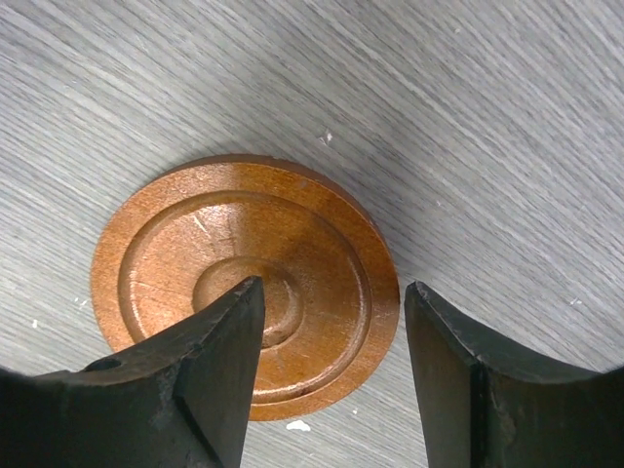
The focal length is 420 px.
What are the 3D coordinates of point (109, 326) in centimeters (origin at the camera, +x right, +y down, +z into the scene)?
(-7.3, 3.3, 15.6)

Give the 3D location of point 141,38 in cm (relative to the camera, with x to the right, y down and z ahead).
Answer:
(-5.0, -5.8, 12.8)

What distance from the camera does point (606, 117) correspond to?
13.0 cm

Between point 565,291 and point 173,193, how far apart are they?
0.488ft

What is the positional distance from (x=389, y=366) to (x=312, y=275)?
0.202ft

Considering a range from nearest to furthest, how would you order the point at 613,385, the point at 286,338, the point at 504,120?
the point at 613,385 → the point at 504,120 → the point at 286,338

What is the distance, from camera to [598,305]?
0.524ft

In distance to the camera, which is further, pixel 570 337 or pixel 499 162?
pixel 570 337

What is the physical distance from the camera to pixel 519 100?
0.426ft

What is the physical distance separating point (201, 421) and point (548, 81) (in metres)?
0.135

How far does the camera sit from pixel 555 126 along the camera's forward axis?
0.132m

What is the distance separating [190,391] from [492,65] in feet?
0.400

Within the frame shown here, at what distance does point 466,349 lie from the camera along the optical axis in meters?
0.083

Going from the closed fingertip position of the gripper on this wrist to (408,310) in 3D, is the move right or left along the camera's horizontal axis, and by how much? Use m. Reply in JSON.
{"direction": "right", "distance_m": 0.025}

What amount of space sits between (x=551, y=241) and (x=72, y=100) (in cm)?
16.9

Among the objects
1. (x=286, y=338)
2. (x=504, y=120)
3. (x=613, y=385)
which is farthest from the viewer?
(x=286, y=338)

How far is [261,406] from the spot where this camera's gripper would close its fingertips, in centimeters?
6.0

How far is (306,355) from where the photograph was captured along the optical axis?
0.158 metres

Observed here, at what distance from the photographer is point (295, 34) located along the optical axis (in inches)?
4.94

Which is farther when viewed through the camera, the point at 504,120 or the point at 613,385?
the point at 504,120

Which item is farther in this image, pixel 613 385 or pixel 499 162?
pixel 499 162

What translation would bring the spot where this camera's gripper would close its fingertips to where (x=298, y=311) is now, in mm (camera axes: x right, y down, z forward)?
(-12, 8, 1)

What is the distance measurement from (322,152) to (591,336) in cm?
13.5

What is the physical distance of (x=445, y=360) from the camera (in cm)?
9.1

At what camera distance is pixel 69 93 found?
0.135 metres

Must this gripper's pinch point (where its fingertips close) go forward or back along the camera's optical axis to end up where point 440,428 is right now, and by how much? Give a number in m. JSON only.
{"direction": "back", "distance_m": 0.053}

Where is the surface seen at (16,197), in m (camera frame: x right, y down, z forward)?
(-0.101, -0.012, 0.150)
